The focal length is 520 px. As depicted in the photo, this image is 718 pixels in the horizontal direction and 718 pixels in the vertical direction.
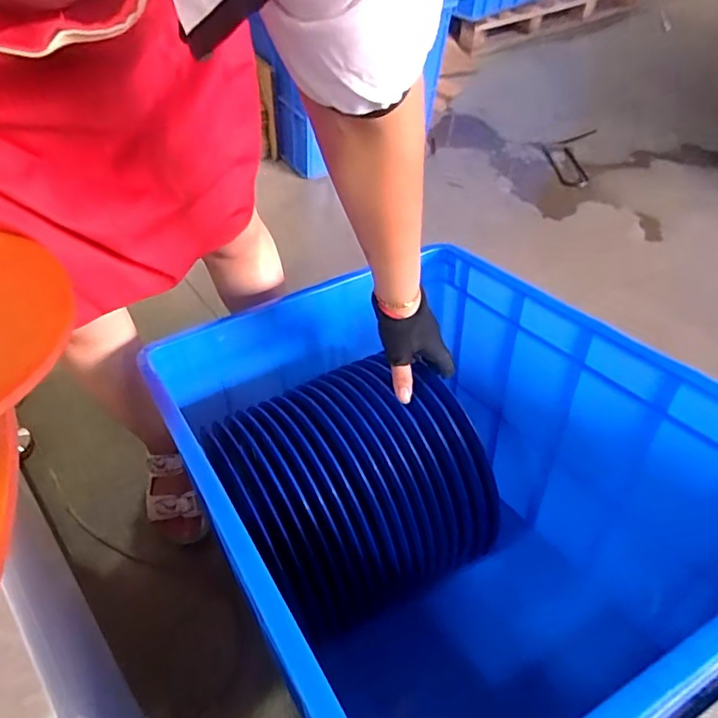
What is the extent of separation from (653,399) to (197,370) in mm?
544

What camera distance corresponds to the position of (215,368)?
0.700 m

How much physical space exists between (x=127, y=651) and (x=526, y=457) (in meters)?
0.675

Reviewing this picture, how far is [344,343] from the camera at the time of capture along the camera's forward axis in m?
0.797

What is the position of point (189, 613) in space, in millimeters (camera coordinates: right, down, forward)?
(-267, 404, 754)

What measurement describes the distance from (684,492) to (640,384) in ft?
0.432

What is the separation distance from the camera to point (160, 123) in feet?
1.768

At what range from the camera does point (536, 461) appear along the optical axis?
2.568 feet

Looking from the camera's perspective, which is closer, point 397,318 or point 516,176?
point 397,318

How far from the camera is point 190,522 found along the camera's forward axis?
0.817 meters

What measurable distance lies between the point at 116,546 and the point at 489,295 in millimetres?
715

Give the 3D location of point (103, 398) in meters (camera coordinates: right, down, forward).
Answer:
(-0.368, 0.062, 0.726)

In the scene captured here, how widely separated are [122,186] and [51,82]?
0.110 meters

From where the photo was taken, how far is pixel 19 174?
19.60 inches

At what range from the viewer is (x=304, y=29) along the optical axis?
308 millimetres

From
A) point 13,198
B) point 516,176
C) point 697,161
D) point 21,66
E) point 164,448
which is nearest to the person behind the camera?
point 21,66

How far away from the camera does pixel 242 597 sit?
0.760 metres

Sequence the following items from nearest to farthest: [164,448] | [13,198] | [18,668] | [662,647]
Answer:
[18,668] → [13,198] → [662,647] → [164,448]

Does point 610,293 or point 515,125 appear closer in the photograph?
point 610,293

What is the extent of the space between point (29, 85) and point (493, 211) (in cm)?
139.8

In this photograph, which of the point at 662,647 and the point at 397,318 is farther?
the point at 662,647

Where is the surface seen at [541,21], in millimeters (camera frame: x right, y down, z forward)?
(717, -1308, 2342)

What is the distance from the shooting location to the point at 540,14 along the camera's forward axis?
2.351 m
